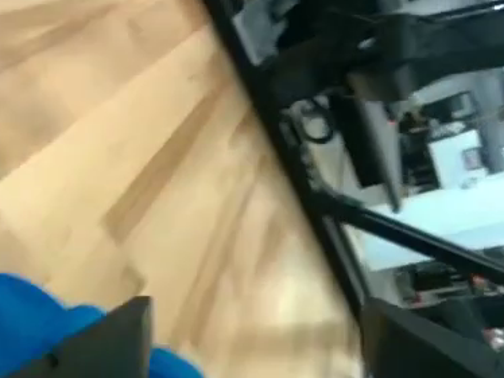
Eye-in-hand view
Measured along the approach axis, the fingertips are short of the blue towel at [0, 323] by 4 cm.
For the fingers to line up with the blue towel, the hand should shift 9 cm to the left.
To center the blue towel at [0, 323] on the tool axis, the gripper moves 9 cm to the left and 3 cm down.
